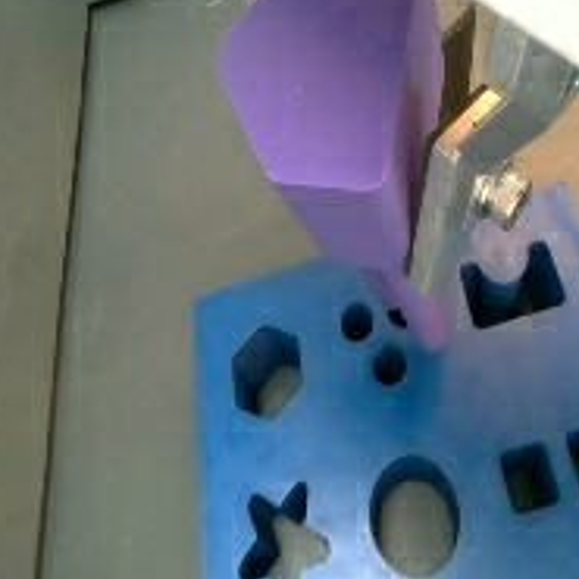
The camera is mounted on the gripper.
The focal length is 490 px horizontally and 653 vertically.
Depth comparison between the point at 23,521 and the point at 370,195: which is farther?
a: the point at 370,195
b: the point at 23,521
b: the point at 23,521
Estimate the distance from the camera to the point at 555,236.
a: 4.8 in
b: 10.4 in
b: 10.4 in
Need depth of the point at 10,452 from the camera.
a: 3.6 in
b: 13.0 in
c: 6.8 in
b: 13.0 in
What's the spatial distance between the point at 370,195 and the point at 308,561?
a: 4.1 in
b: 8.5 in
b: 8.5 in
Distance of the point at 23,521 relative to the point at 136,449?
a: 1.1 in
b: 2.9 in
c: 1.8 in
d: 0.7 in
b: 2.9 in
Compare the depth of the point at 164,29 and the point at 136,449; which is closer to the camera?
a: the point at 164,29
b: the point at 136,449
b: the point at 136,449
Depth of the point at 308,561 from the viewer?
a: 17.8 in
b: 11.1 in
b: 11.1 in
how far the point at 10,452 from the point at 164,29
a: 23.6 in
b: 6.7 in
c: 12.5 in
c: 12.5 in
